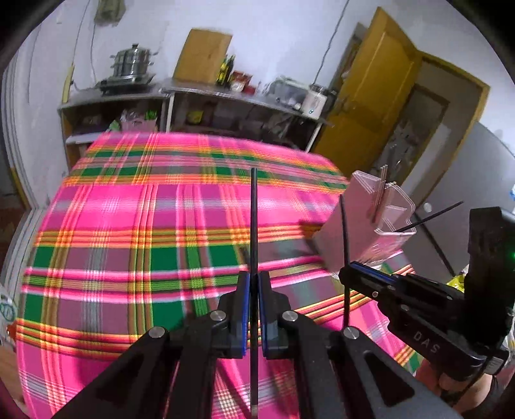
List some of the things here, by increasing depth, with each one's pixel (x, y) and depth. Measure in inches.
pink plastic basket: [371, 243], 9.4 in
pink plastic basket: [139, 125], 34.9 in
dark glass bottle: [222, 73], 44.2 in
white rice cooker: [312, 106], 44.3 in

